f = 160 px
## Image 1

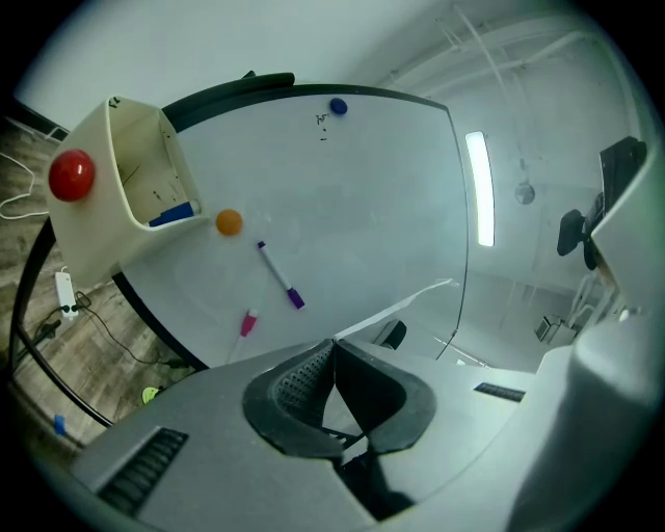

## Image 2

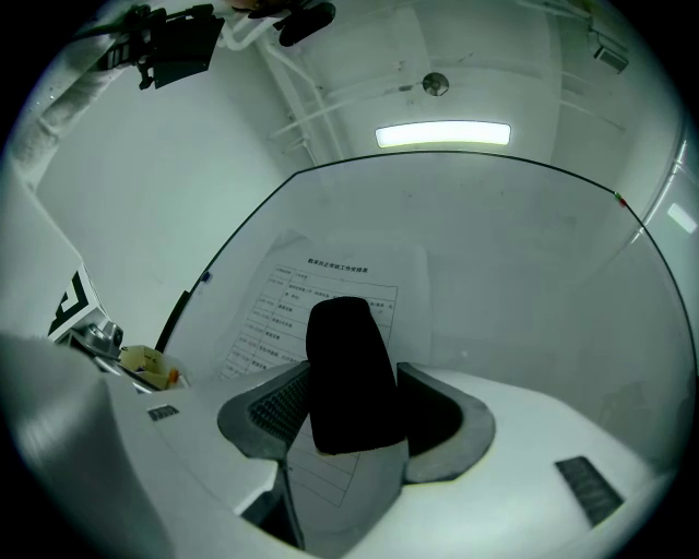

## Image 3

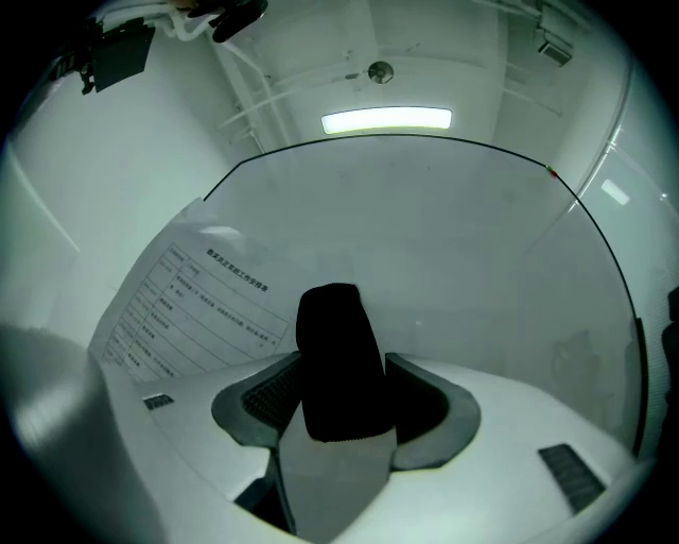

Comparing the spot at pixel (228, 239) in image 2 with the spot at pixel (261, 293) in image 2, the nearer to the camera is the spot at pixel (261, 293) in image 2.
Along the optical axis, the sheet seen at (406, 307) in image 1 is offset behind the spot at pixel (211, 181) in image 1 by 9.6 in.
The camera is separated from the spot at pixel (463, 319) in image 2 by 5.3 in.
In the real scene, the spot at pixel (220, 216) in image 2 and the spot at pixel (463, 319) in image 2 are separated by 70.1 in, point to point.
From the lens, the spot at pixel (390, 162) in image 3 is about 11.4 in away.
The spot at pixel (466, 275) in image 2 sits 6.1 in from the camera.
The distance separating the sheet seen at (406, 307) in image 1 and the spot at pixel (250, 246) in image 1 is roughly 15.4 in.
